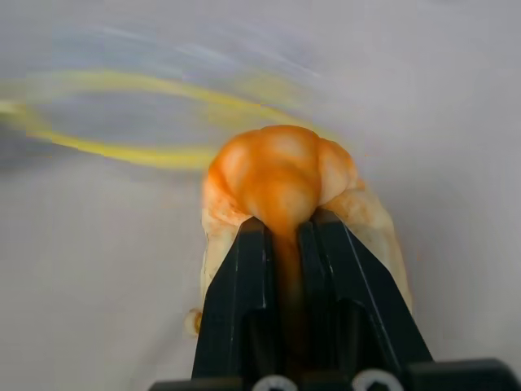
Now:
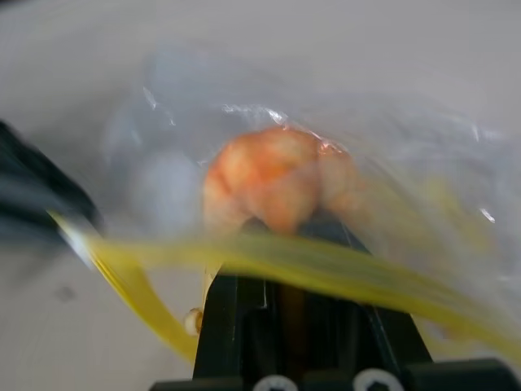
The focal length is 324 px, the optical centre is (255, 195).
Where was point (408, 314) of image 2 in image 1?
on the gripper
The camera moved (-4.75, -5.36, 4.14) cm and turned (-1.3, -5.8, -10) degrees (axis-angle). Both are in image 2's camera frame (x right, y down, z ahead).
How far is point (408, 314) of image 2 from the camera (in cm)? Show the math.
Match in image 1: it moves with the camera, so can't triangulate
Depth ≈ 6.2 cm
